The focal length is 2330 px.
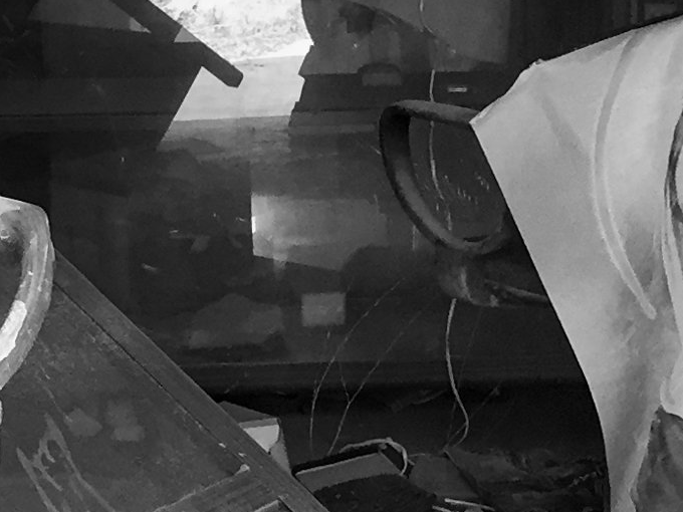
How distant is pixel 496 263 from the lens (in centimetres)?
264

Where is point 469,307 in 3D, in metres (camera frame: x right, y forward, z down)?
(0.21, 3.79, 0.08)

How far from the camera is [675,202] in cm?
246

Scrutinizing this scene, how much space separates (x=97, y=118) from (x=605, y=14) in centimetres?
80

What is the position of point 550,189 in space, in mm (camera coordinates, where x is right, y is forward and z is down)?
(222, 2455, -71)

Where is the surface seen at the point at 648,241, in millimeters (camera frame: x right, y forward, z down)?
(326, 2465, -16)

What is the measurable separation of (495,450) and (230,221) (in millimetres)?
556

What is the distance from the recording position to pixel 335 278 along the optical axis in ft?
12.2

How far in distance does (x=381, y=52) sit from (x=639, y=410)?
48.0 inches

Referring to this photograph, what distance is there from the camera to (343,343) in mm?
3738

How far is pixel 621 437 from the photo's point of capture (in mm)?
2537

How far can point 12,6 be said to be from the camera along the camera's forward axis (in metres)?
3.55

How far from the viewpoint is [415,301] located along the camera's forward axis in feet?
12.3

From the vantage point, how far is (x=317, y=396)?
3.75m

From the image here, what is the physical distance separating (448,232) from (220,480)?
637mm

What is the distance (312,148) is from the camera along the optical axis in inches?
144

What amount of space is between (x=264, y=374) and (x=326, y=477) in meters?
0.48
